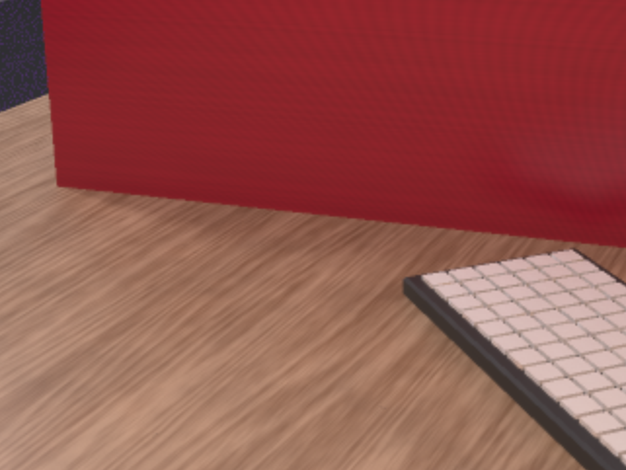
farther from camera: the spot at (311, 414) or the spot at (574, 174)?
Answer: the spot at (574, 174)
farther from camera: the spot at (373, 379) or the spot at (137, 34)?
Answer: the spot at (137, 34)
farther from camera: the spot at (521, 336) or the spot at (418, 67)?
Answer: the spot at (418, 67)
